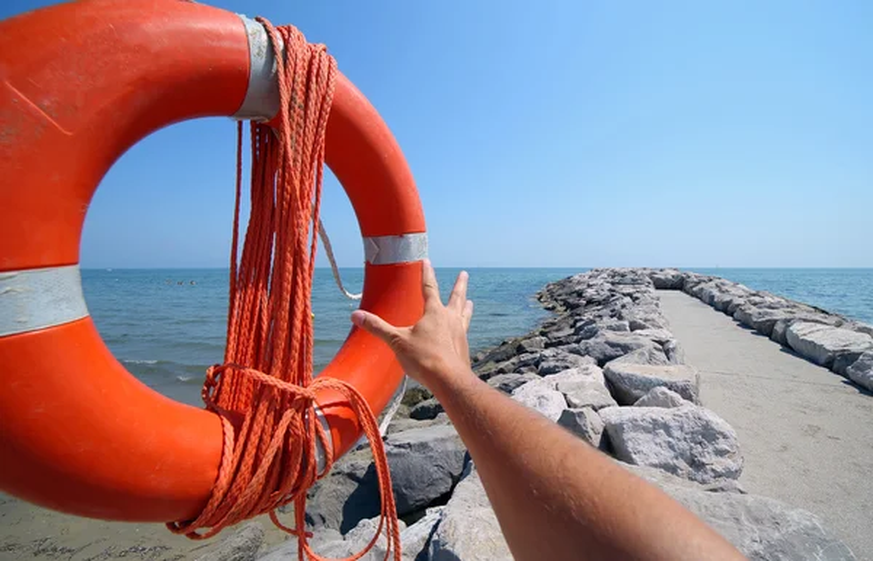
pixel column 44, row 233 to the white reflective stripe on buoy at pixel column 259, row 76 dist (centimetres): 32
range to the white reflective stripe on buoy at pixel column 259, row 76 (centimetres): 78
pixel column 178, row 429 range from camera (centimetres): 72
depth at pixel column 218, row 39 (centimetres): 74
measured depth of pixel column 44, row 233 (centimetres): 64
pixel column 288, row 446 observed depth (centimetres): 77
